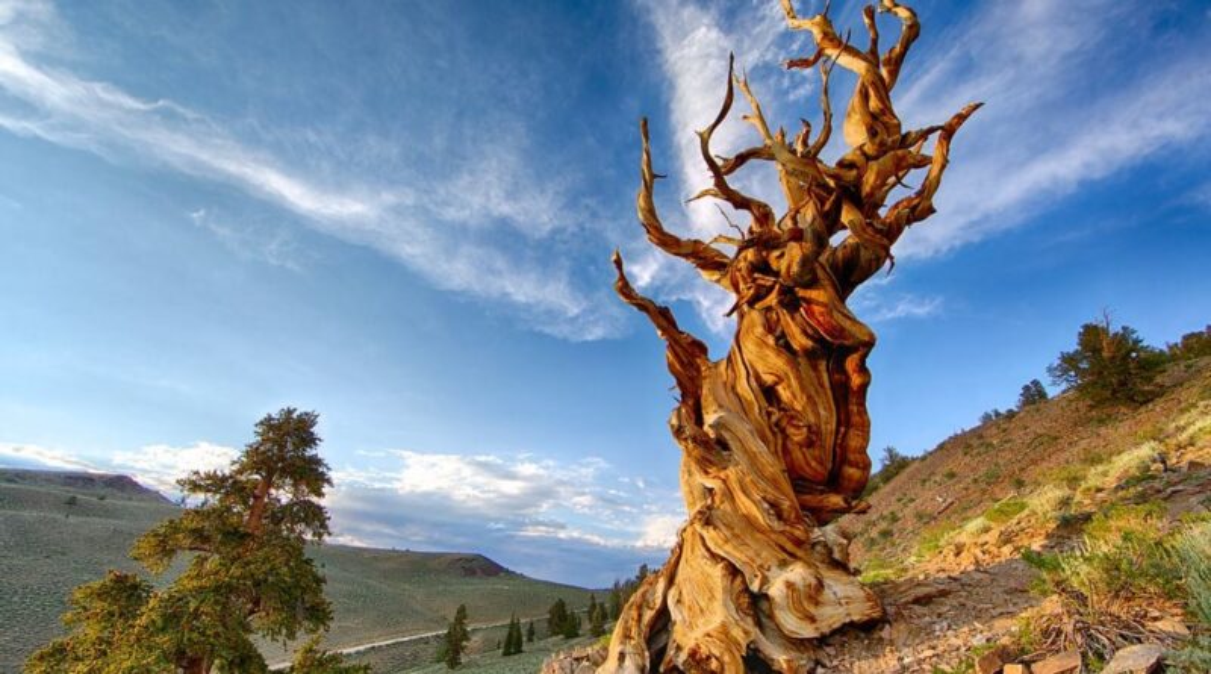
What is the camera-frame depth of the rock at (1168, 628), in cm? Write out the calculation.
Edge pixels: (1146, 623), (1190, 632)
Real size parallel to the image plane ≈ 23.2 cm
Size in pixels = √((1190 − 1146)² + (632 − 623)²) = 45 px
Focal length ≈ 590 px
Depth = focal length × real size / size in pixels = 590 × 23.2 / 45 = 304.2 cm
